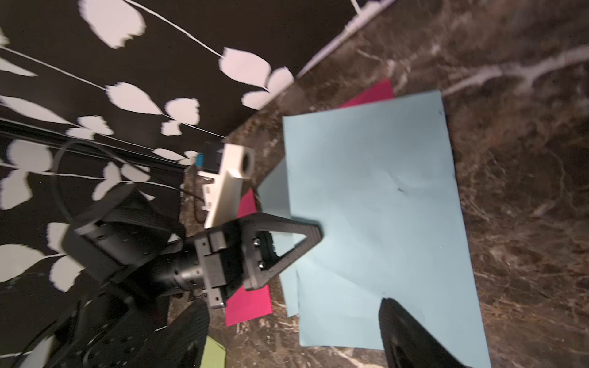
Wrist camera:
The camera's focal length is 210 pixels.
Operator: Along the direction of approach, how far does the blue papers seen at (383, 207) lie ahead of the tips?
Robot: 10.8 cm
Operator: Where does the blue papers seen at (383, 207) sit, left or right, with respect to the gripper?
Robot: right
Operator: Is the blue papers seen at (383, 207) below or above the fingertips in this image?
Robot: above
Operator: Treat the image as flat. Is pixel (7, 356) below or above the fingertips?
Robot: below
